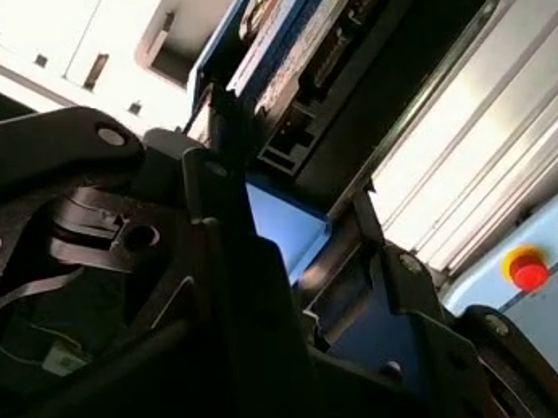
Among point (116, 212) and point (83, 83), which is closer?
point (116, 212)

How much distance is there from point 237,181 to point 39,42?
1.350 feet

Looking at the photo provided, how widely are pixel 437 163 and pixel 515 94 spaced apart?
0.081 meters

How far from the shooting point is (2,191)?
8.4cm

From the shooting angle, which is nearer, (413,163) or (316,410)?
(316,410)

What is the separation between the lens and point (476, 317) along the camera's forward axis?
4.81 inches

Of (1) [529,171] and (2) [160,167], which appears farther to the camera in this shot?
(1) [529,171]

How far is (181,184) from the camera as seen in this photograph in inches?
4.45

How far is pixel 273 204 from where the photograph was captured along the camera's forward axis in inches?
4.87

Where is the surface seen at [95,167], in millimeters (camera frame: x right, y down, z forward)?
(-29, -7, 99)

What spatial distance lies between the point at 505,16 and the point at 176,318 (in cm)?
45.6

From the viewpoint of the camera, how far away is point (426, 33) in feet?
0.393

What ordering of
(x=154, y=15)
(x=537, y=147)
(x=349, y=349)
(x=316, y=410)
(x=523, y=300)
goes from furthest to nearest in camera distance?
(x=523, y=300), (x=537, y=147), (x=154, y=15), (x=349, y=349), (x=316, y=410)

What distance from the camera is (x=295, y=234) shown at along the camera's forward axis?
12.7 centimetres

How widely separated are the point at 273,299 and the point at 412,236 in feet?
1.659

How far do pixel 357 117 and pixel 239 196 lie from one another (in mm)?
31

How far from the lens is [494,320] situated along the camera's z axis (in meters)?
0.123

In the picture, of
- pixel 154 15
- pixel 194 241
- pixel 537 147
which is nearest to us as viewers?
pixel 194 241

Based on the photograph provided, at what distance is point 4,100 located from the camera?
52.15 inches

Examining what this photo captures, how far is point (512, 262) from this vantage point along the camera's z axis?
1.803ft

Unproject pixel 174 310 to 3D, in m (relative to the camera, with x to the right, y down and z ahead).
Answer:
(-0.016, 0.015, 0.094)

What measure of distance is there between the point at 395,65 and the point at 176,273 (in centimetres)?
5.8

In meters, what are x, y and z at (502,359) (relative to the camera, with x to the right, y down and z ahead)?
(0.039, 0.026, 0.115)
